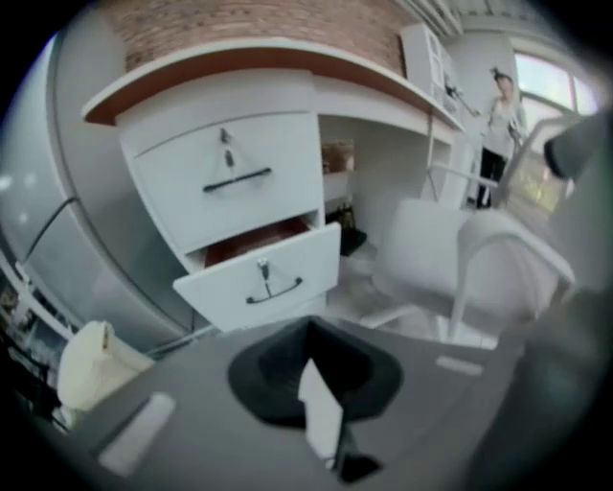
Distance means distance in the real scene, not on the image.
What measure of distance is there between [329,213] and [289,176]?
2.851 feet

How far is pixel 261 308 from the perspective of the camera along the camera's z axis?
281 millimetres

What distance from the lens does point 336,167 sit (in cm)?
98.6

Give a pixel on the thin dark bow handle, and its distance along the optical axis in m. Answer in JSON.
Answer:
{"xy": [276, 294], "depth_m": 0.261}

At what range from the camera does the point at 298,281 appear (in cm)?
27.3

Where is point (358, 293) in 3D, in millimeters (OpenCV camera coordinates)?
(243, 229, 648)

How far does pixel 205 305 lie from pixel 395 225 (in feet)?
1.480

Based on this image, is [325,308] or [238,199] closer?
[238,199]

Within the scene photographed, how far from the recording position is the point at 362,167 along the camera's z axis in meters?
0.727

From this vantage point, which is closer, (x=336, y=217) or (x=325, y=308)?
(x=325, y=308)

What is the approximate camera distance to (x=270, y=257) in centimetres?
22.4

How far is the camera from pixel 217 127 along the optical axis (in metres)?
0.153

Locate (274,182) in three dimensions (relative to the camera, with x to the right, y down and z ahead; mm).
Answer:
(-59, -111, 238)

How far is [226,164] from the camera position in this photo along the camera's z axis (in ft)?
0.616

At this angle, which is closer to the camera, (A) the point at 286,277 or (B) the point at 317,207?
(A) the point at 286,277

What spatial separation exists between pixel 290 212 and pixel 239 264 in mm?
140

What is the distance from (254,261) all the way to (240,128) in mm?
204

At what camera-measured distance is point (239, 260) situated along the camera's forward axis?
0.205m
